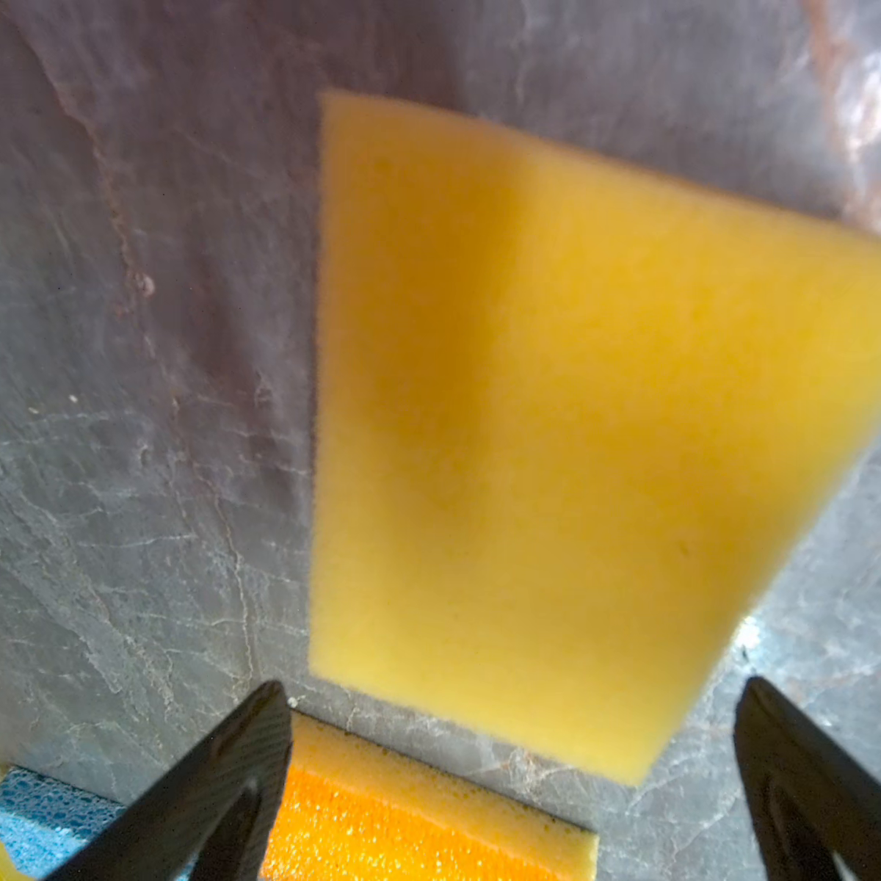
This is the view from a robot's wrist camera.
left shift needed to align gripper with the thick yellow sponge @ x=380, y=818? Yes.
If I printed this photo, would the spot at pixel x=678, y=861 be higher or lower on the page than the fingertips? Lower.
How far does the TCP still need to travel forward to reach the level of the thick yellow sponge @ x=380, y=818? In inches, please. 1
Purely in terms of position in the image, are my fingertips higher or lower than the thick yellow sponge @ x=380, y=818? Higher.
